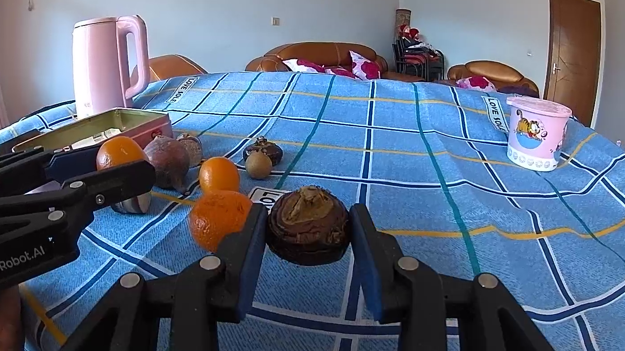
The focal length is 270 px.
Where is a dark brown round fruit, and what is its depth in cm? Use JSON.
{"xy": [310, 225], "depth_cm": 10.3}
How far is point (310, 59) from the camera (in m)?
2.829
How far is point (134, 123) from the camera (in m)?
0.351
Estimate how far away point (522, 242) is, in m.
0.146
